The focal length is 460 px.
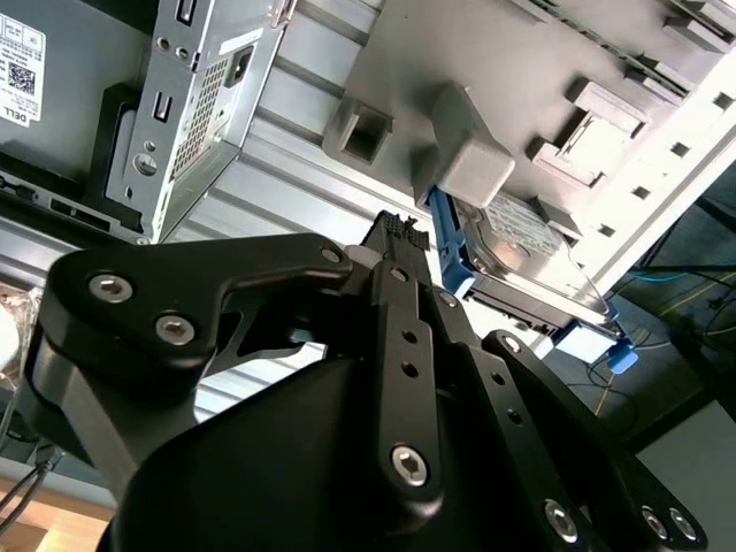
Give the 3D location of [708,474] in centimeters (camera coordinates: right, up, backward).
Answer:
(111.2, -65.0, -146.1)

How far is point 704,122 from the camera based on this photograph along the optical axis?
33.2 centimetres

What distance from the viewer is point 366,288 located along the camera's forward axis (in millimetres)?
118

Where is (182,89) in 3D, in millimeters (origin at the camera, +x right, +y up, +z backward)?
(-69, 69, -169)

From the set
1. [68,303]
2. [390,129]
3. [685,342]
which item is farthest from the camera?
[685,342]

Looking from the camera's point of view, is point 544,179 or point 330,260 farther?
point 544,179

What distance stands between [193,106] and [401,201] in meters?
0.219

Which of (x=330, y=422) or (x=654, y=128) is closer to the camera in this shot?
(x=330, y=422)

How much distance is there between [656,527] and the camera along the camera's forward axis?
2.99 inches

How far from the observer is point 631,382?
1.574m

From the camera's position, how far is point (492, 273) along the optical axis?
233 millimetres

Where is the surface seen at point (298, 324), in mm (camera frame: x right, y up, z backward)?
(-17, -13, -113)

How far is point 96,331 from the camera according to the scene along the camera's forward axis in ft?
0.218

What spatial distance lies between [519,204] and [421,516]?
315 millimetres

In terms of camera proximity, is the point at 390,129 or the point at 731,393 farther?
the point at 731,393

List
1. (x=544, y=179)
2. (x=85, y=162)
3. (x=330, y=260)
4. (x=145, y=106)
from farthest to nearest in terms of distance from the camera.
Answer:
1. (x=544, y=179)
2. (x=85, y=162)
3. (x=145, y=106)
4. (x=330, y=260)

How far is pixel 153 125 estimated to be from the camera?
0.582ft

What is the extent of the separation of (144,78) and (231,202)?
8.07 inches

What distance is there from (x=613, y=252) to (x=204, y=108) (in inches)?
13.61

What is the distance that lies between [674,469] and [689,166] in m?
1.673

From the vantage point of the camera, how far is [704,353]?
1.474 metres

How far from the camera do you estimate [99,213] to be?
205 millimetres

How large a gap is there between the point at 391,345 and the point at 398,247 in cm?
6.5
